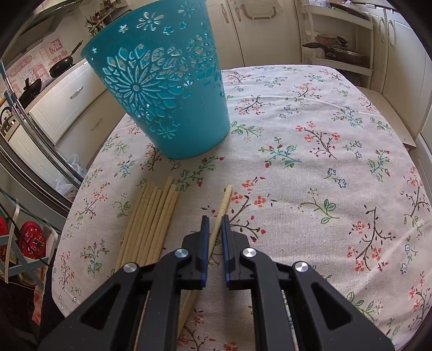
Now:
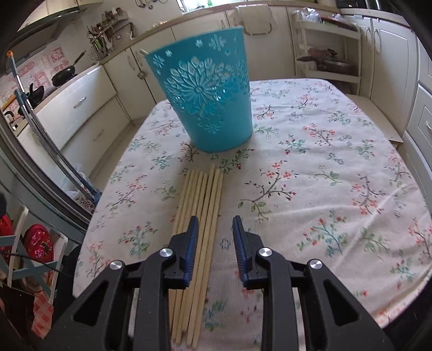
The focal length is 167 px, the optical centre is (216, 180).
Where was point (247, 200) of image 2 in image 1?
hidden
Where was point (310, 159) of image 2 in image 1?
[298, 178]
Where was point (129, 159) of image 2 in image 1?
[100, 161]
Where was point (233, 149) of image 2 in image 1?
[199, 156]
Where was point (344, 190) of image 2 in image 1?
[340, 231]
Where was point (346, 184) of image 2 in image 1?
[345, 222]
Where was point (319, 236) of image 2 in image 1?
hidden
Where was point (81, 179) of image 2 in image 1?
[74, 173]
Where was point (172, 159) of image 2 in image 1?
[134, 165]
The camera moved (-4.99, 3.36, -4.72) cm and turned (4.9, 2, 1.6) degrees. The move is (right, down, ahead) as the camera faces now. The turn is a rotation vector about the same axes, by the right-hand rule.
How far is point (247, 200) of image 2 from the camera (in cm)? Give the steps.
In image 1: hidden, so can't triangulate
Estimated depth ≈ 17.2 cm
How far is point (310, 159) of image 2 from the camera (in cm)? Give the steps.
In image 1: (298, 178)
Lens distortion: too large to triangulate
Estimated depth ≈ 18.2 cm
